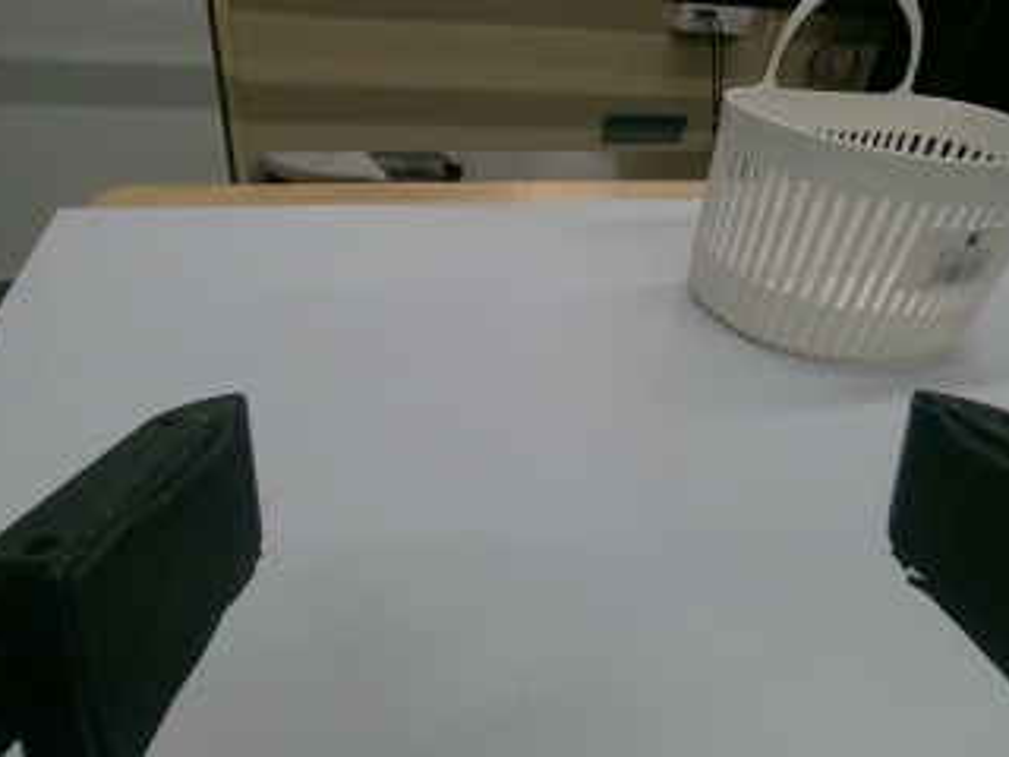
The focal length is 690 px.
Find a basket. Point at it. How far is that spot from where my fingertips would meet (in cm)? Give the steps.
Where the fingertips would meet: at (558, 423), depth: about 11.4 cm
Basket: at (881, 193), depth: about 27.4 cm
Ahead = object depth - fingertip depth = 27.4 - 11.4 = 16.0 cm
Right of the fingertips: about 14.4 cm
Down from the fingertips: about -8.2 cm
Straight-line distance = sqrt(ahead^2 + right^2 + down^2) = sqrt(16.0^2 + 14.4^2 + (-8.2)^2) = 23.0 cm
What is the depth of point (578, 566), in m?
0.21
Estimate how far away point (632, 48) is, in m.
1.47
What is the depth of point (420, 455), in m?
0.25
